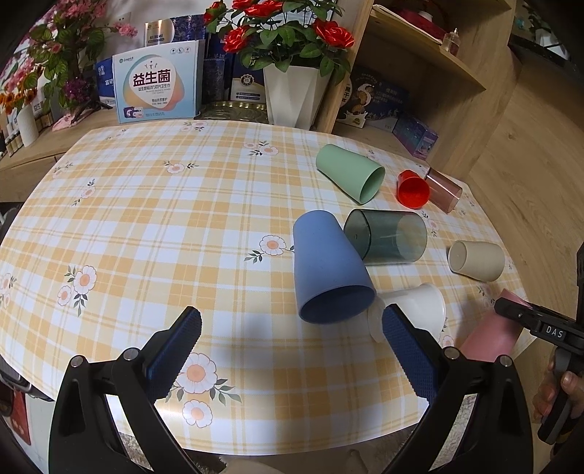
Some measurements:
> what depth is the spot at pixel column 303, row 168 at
Close to 39.4 centimetres.
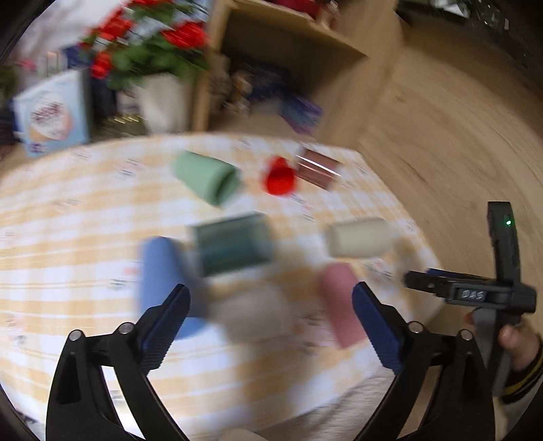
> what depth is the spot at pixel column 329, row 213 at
Close to 41.1 centimetres.
